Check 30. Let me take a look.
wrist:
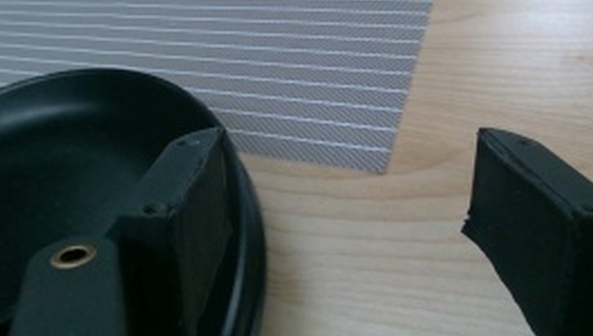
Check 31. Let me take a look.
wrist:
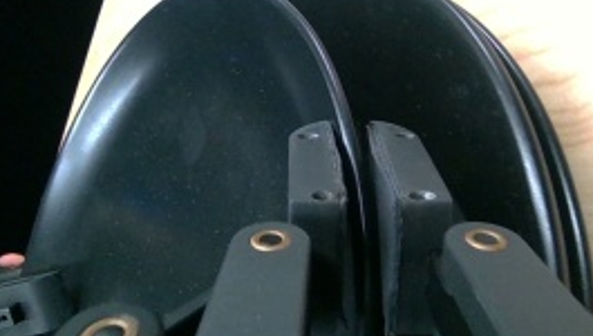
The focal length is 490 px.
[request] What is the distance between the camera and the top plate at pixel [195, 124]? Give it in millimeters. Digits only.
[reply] 197
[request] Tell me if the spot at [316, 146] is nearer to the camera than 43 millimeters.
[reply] no
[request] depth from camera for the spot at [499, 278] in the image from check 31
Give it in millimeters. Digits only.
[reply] 62
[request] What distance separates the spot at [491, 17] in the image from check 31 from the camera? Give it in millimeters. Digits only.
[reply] 142
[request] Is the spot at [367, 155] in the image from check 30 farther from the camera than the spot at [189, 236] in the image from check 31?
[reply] yes
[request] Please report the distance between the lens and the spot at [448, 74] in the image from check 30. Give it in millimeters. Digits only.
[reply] 242
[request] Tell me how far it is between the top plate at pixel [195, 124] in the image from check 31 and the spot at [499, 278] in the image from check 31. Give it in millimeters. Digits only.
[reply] 154
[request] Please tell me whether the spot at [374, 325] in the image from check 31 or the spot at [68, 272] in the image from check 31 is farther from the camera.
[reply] spot at [68, 272] in the image from check 31
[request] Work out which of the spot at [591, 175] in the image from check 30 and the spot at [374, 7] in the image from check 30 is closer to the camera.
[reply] spot at [591, 175] in the image from check 30
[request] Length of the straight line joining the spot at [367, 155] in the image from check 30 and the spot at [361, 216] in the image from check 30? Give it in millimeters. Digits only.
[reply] 32
